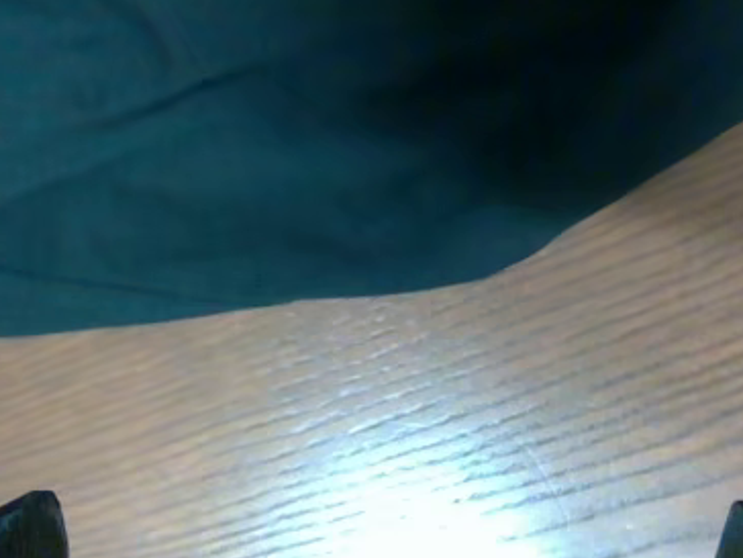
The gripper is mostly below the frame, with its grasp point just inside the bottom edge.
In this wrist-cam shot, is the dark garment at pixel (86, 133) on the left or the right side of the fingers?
left
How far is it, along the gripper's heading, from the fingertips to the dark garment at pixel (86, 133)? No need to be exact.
about 6 in
